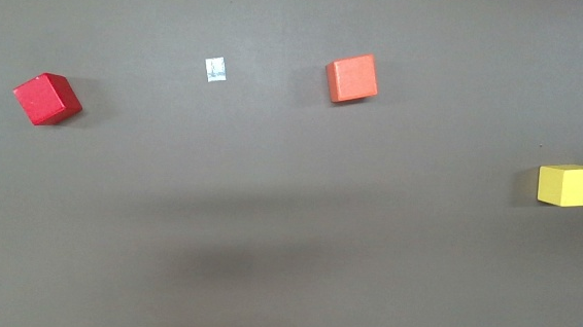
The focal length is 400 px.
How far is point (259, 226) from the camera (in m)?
0.57
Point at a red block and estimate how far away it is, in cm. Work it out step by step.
Position in the image: (48, 100)
Endpoints: (24, 111), (70, 87)
Size in pixels = sqrt((70 - 24)^2 + (111 - 87)^2) = 52 px
True size ≈ 6.3 cm
Distance from the camera = focal length * true size / size in pixels = 400 * 6.3 / 52 = 48.5 cm
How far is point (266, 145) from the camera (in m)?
0.55
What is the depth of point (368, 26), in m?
0.52
